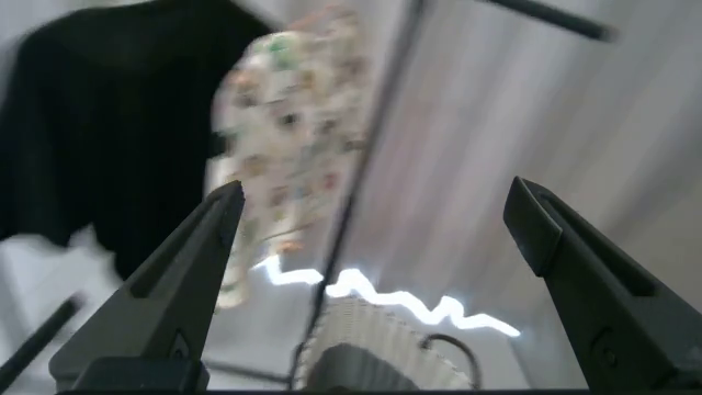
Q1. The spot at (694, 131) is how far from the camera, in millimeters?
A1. 1005 mm

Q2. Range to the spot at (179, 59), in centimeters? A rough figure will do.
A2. 51 cm

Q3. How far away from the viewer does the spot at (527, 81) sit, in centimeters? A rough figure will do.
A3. 96 cm

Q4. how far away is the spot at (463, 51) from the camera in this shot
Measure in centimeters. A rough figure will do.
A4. 95 cm

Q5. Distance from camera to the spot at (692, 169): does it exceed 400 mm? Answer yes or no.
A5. yes

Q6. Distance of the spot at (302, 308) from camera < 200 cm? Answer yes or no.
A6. yes

